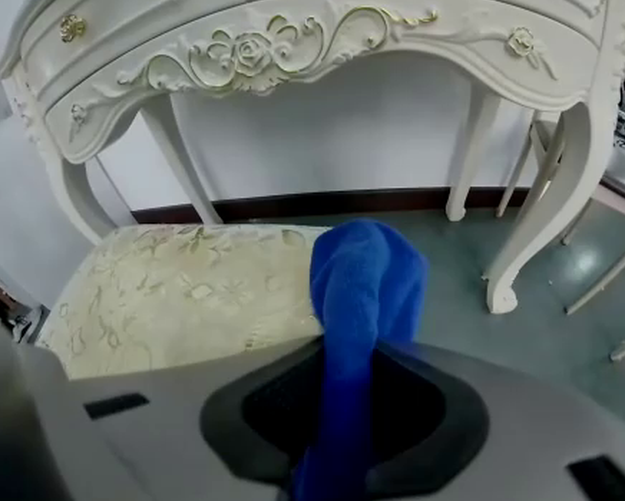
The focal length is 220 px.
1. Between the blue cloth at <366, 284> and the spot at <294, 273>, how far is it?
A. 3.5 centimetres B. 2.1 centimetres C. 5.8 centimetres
C. 5.8 centimetres
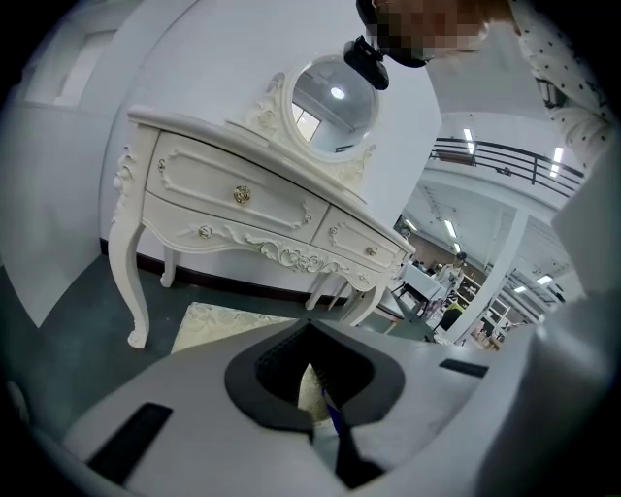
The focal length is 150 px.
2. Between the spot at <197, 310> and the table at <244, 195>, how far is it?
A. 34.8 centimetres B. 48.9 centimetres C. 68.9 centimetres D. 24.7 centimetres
D. 24.7 centimetres
